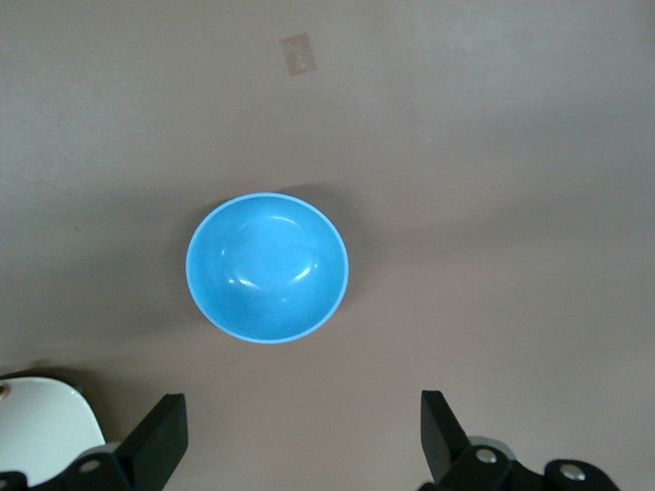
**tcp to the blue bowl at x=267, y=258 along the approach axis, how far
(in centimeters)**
about 21.2 cm

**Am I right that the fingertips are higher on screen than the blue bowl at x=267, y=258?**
no

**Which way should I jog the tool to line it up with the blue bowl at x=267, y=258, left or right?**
left

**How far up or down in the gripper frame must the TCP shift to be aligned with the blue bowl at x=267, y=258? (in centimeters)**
up: 3.6 cm

